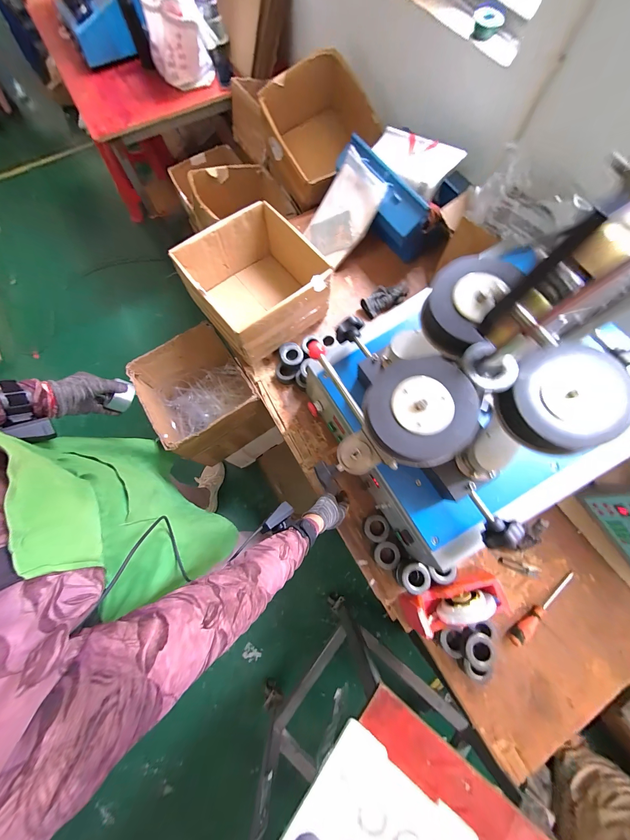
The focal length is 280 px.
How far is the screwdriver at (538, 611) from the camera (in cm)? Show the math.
Opposite edges: (508, 638), (574, 575)
Real size across the view ≈ 20.6 cm
Size in the image = √((574 - 508)² + (638 - 575)²) = 91 px
Distance = focal length × real size / size in the image = 280 × 20.6 / 91 = 63.4 cm
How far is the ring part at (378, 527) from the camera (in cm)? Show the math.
Opposite edges: (376, 513), (376, 544)
Real size across the view ≈ 7.4 cm
Size in the image = 544 - 513 = 31 px
Distance = focal length × real size / size in the image = 280 × 7.4 / 31 = 66.8 cm
